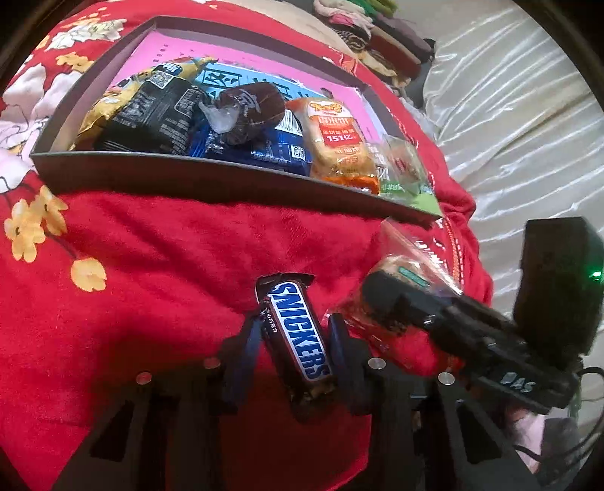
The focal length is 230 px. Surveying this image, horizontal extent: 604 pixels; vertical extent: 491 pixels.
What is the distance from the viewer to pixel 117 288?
7.5 cm

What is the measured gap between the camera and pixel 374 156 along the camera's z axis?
0.511 ft

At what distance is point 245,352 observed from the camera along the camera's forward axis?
85 mm

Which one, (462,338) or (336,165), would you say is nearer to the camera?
(462,338)

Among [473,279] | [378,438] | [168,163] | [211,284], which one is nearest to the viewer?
[378,438]

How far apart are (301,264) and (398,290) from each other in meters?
0.05

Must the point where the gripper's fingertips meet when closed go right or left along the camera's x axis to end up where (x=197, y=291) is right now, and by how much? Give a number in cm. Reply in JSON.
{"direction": "left", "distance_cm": 4.3}

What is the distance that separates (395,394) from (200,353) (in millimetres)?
78

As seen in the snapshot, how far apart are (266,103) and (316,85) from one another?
199mm

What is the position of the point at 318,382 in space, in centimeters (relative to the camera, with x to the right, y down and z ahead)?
(0.9, 5.5, 9.3)

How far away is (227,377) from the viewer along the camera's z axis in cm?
7.1

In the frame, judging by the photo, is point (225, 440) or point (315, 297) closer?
point (225, 440)

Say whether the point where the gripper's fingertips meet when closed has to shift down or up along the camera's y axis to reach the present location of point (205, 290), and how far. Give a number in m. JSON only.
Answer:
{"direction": "up", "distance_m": 0.021}

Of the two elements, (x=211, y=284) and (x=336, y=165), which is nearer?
(x=211, y=284)

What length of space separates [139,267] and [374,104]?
331 mm

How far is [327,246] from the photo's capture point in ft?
0.44

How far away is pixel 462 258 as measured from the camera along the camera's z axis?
0.830 feet

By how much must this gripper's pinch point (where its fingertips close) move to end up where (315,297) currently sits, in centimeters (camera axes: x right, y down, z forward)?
(1.0, -1.3, 0.0)

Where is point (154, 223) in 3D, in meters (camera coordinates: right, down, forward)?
(-0.059, -0.015, 0.082)

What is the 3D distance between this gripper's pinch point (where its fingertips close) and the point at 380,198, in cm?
9.1

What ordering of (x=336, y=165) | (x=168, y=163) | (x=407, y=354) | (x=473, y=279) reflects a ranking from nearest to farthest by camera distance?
(x=168, y=163) → (x=336, y=165) → (x=407, y=354) → (x=473, y=279)

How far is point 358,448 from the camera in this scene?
4.17 inches

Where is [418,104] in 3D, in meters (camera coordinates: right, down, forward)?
(0.910, -1.154, 1.290)

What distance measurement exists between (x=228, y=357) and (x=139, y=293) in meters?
0.05

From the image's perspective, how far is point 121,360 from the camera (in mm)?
66

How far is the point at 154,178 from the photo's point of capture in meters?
0.08

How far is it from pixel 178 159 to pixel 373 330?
140mm
